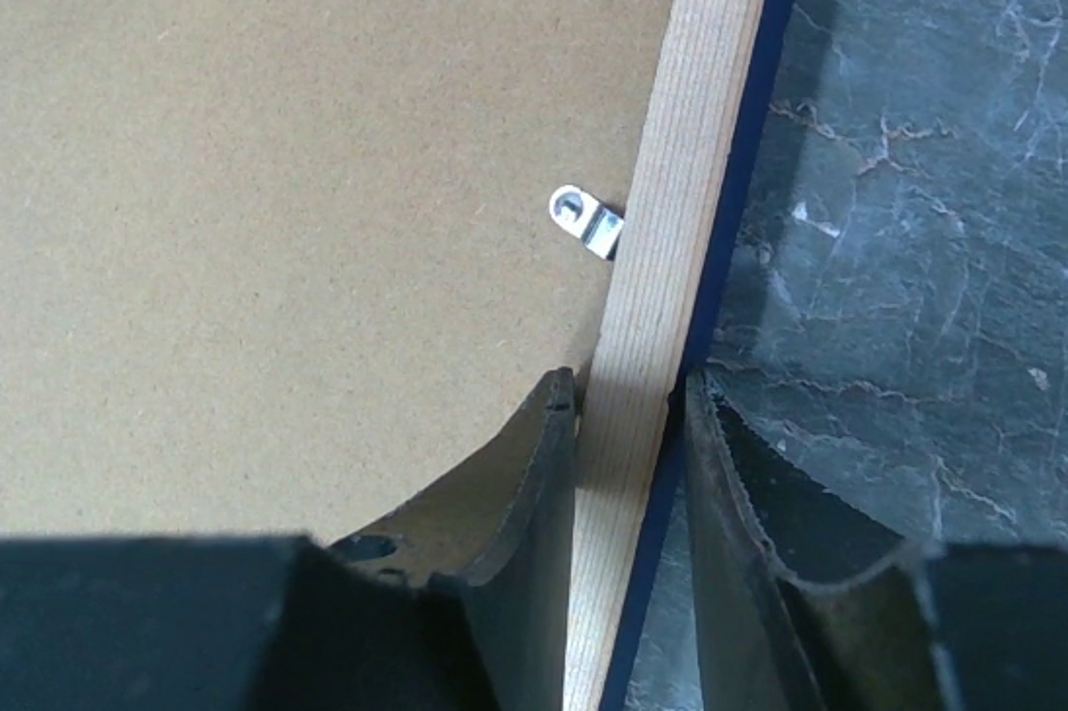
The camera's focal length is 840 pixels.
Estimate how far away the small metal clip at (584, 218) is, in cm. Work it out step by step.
Real size: about 1.5 cm
Edges: (552, 195), (617, 241)
Size in the image = sqrt((617 - 552)^2 + (241 - 195)^2) = 80 px
Distance from the camera = focal length * real size / size in the image = 840 * 1.5 / 80 = 15.8 cm
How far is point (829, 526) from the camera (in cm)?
8.1
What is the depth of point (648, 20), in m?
0.144
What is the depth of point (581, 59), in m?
0.149
